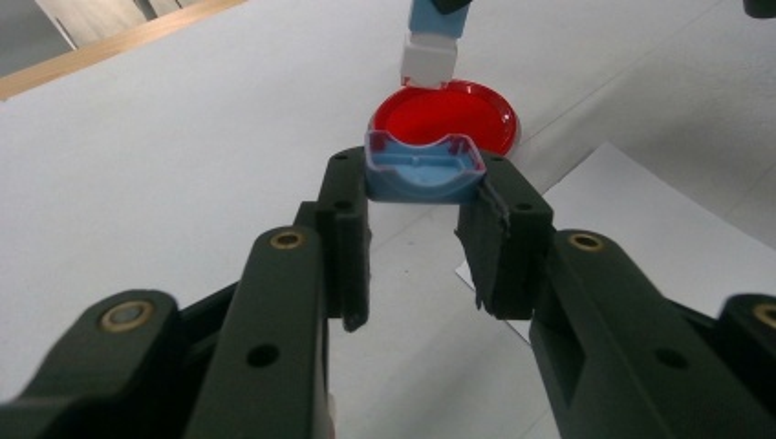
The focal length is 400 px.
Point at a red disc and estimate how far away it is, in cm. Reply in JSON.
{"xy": [421, 114], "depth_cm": 21.8}
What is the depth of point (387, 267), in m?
0.18
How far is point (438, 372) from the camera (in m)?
0.15
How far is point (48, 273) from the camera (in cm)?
19.1
